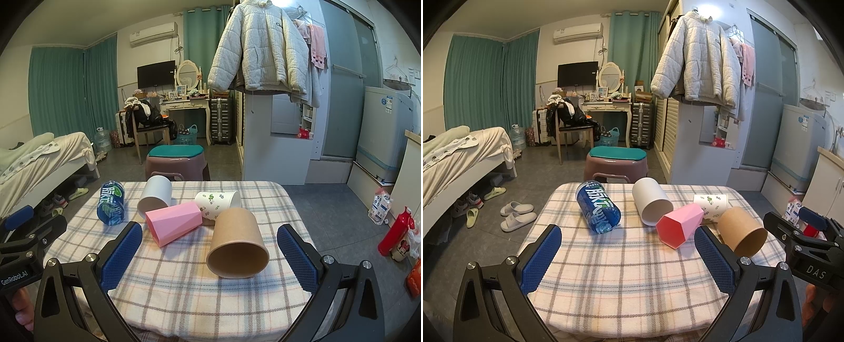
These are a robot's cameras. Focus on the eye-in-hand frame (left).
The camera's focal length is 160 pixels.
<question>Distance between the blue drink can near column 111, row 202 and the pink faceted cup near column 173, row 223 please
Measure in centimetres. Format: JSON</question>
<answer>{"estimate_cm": 15.0}</answer>
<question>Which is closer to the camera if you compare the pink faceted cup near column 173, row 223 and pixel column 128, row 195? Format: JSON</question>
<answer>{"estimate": "pink faceted cup near column 173, row 223"}</answer>
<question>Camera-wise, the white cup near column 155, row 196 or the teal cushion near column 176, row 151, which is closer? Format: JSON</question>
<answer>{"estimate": "white cup"}</answer>
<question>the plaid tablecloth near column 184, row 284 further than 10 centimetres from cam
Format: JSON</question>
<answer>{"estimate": true}</answer>
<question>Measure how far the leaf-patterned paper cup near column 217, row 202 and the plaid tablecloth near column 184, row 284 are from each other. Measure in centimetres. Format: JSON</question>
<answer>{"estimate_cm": 15.9}</answer>
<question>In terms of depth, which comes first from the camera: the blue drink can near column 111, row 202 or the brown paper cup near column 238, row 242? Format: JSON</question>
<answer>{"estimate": "brown paper cup"}</answer>
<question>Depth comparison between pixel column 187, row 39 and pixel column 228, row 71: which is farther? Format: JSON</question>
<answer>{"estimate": "pixel column 187, row 39"}</answer>
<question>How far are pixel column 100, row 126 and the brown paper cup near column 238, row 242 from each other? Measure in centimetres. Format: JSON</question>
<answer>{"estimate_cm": 394.9}</answer>
